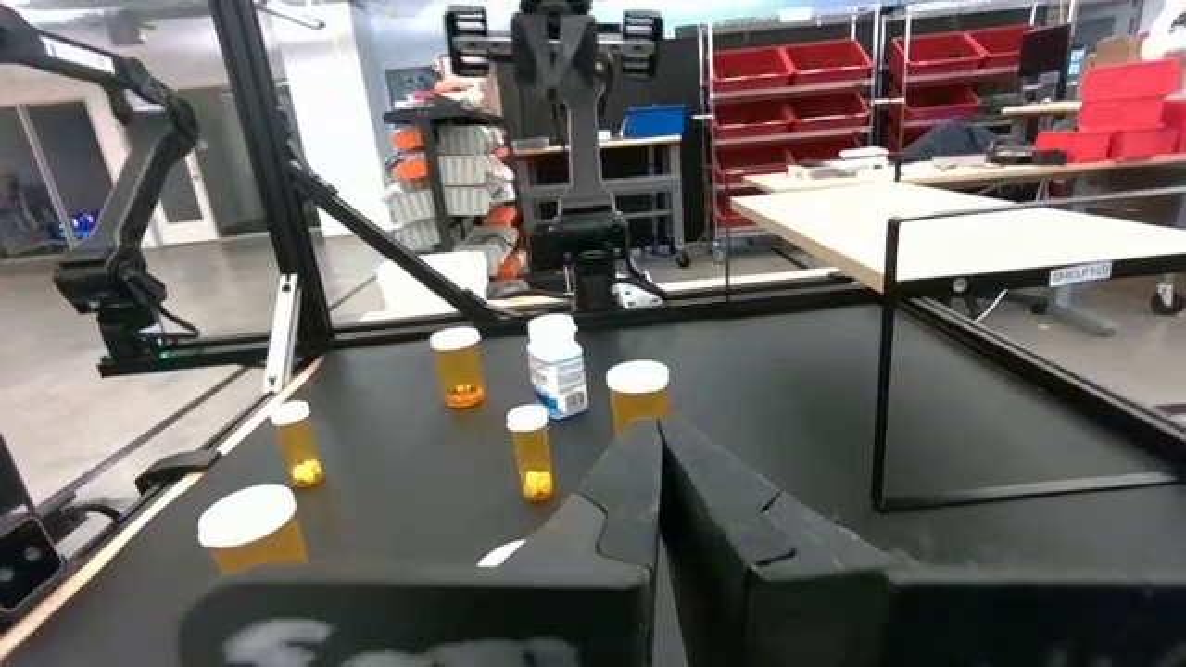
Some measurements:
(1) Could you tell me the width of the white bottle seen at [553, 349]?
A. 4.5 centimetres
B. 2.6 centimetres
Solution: A
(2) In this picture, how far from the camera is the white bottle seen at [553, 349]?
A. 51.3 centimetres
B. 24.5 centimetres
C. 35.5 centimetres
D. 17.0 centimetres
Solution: A
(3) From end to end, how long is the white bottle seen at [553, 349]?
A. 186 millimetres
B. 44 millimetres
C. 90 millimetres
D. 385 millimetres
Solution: C
